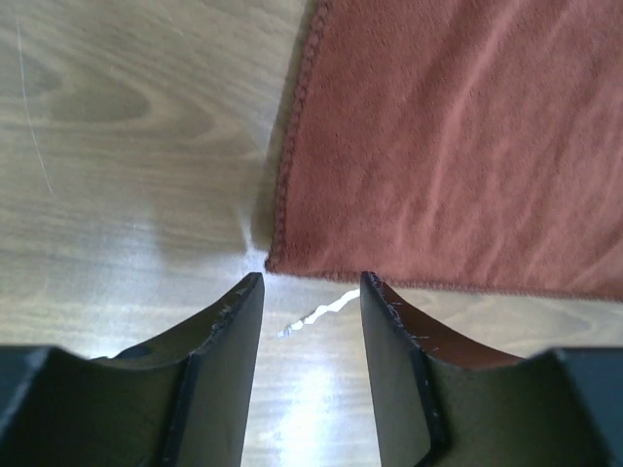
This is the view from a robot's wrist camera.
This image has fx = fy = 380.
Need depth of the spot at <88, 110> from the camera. 122 millimeters
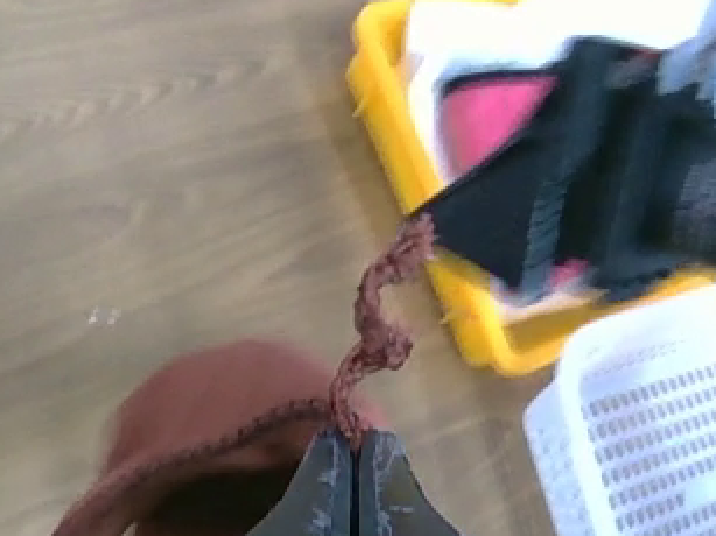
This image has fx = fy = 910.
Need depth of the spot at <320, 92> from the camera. 615 millimeters
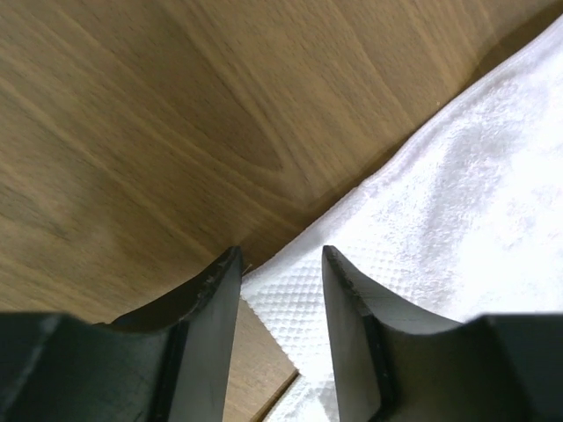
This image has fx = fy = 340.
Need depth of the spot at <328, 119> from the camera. 155 millimeters
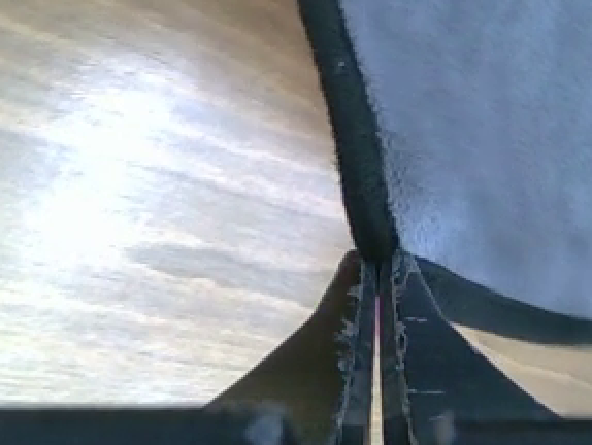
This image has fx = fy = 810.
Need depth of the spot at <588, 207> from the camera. 286 millimeters
